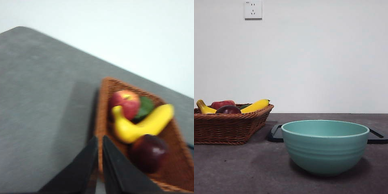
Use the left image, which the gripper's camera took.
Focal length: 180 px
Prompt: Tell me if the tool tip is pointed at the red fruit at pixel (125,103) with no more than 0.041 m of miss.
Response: No

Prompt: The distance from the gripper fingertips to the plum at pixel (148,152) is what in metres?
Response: 0.215 m

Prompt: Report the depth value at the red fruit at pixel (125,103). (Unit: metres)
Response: 0.383 m

